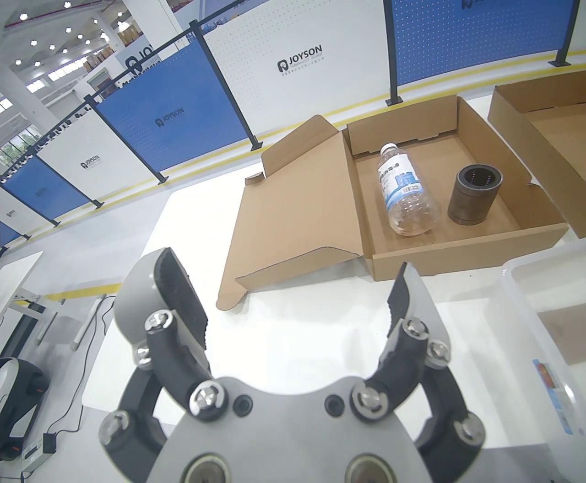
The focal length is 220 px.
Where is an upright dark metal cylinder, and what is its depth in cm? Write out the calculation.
Pixel: (472, 194)
Edges: (467, 225), (483, 164)
Span in the image = sqrt((483 - 467)^2 + (225 - 164)^2) = 63 px
Actual span ≈ 8.3 cm
Depth = focal length * actual span / span in the image = 220 * 8.3 / 63 = 29.0 cm
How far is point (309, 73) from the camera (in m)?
1.934
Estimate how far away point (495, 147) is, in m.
0.304
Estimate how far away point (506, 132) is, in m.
0.352
